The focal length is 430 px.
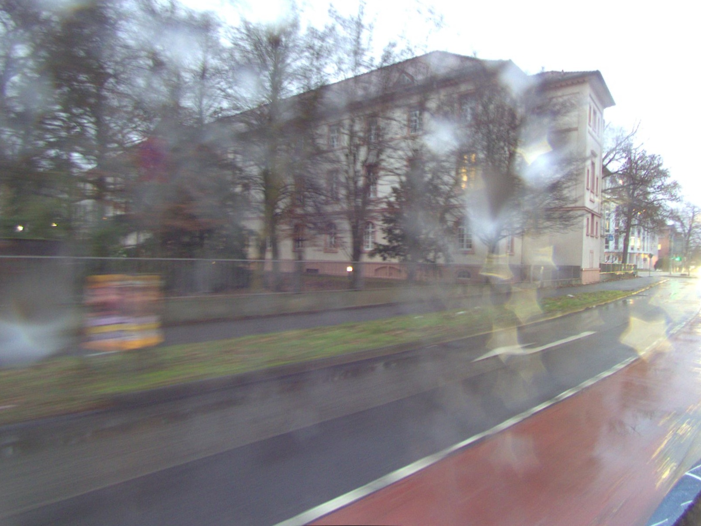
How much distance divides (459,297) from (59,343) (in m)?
12.3

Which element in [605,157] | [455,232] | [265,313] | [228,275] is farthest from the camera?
[605,157]

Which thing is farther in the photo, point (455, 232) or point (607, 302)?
point (455, 232)

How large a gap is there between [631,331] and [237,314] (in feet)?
29.0

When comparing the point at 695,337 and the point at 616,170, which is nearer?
the point at 695,337

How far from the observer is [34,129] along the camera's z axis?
7389 millimetres

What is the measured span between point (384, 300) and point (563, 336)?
18.4ft

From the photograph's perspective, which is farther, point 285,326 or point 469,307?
point 469,307

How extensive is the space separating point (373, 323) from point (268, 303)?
8.92ft

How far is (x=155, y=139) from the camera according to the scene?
18.0ft

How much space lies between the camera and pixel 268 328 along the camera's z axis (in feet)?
28.8

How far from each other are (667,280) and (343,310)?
3912cm

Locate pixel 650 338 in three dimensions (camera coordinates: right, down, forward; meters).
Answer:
(6.12, 1.47, 8.88)

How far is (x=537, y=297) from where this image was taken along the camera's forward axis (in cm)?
1650

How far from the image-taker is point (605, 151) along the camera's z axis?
31563mm

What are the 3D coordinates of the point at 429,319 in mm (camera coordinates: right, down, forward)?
(1814, 1240, 9996)

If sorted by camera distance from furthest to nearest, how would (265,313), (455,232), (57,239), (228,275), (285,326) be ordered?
1. (455,232)
2. (228,275)
3. (57,239)
4. (265,313)
5. (285,326)

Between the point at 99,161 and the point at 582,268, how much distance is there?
27019 mm

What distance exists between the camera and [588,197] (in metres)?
27.5

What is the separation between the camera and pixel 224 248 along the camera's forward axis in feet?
55.2

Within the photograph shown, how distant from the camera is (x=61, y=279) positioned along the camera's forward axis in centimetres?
1130

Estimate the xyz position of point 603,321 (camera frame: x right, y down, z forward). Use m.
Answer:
(6.73, 1.49, 11.56)

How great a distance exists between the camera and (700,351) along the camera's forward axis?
24.8 feet
